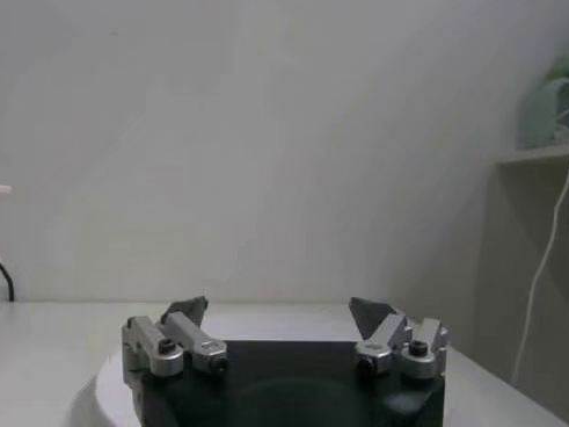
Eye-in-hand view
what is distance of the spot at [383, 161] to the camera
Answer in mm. 718 millimeters
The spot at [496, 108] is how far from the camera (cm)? 75.0 centimeters
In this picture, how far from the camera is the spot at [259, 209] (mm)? 683 millimeters
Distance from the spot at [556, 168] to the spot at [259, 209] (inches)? 22.1 inches
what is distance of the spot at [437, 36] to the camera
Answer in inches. 28.3 inches
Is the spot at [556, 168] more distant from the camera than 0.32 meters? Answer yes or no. yes
